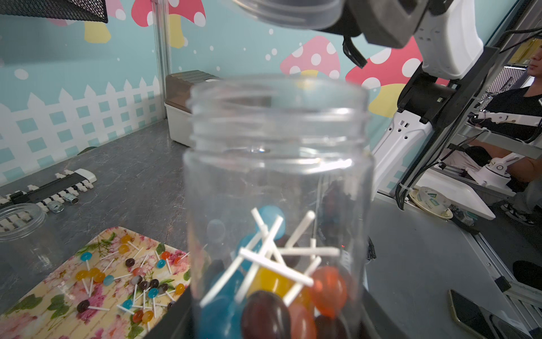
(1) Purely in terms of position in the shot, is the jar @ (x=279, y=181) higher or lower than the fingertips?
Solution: higher
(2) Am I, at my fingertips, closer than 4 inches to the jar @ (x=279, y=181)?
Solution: yes
